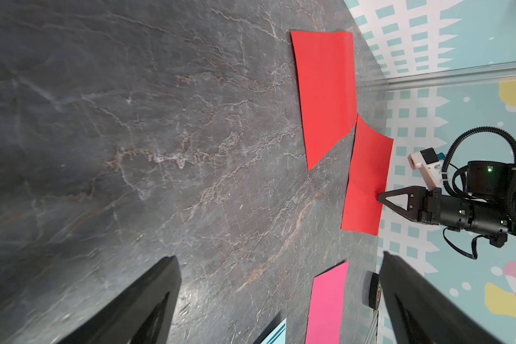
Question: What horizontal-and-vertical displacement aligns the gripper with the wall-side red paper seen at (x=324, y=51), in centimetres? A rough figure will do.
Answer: 6 cm right, then 8 cm up

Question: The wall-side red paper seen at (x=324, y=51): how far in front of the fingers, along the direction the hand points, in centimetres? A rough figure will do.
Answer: 24 cm

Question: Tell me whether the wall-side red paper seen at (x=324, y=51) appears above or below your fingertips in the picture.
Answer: above

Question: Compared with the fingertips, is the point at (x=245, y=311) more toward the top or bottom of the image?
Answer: bottom

